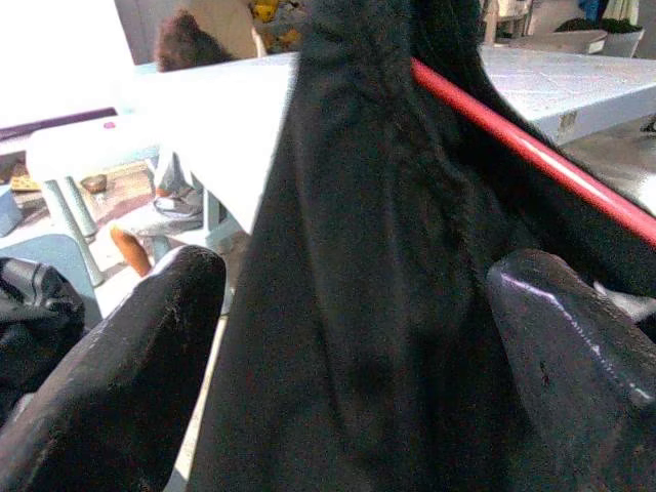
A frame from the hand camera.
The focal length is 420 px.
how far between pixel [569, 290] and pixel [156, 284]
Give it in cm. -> They're about 7.5 centimeters apart.
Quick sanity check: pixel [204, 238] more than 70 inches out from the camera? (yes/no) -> no
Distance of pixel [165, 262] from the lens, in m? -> That's 0.087 meters.
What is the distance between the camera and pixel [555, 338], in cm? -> About 7.3 centimeters from the camera.
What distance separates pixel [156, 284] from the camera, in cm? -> Close to 7.6 centimeters.
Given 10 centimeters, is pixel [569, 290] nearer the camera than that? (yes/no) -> yes
